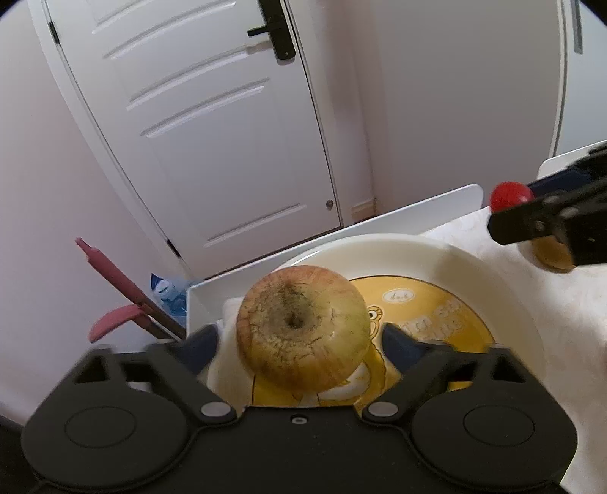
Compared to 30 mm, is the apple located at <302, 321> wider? Yes
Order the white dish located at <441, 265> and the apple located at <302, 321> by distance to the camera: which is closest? apple
